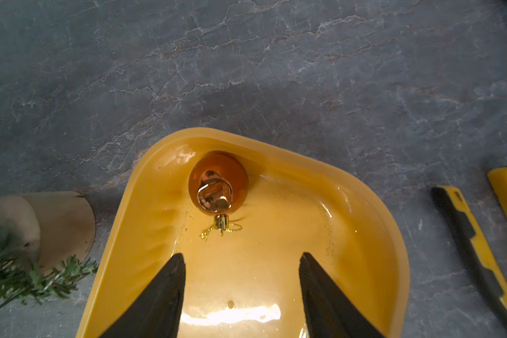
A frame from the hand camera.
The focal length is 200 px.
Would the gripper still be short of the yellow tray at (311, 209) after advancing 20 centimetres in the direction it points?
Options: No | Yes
No
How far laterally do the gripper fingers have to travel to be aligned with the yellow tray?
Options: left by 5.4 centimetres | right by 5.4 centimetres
right by 5.4 centimetres
